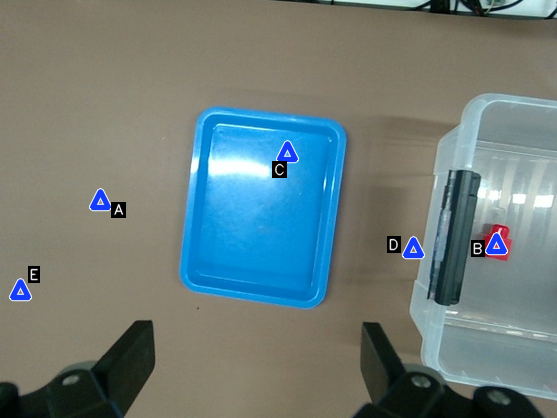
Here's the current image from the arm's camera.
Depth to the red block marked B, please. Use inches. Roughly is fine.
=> From the viewpoint of this photo, the red block marked B is 23 in away.
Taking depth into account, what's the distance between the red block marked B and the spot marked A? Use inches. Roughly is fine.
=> The real-world distance between the red block marked B and the spot marked A is approximately 28 in.
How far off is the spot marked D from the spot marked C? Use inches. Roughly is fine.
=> A string stretched from the spot marked C to the spot marked D would measure 11 in.
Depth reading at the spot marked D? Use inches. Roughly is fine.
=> The z-distance from the camera to the spot marked D is 25 in.
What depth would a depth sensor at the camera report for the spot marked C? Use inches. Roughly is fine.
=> In this image, the depth of the spot marked C is roughly 25 in.
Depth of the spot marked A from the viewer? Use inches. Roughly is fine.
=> The distance from the camera to the spot marked A is 26 in.
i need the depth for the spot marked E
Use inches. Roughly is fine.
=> The spot marked E lies at roughly 27 in from the camera.
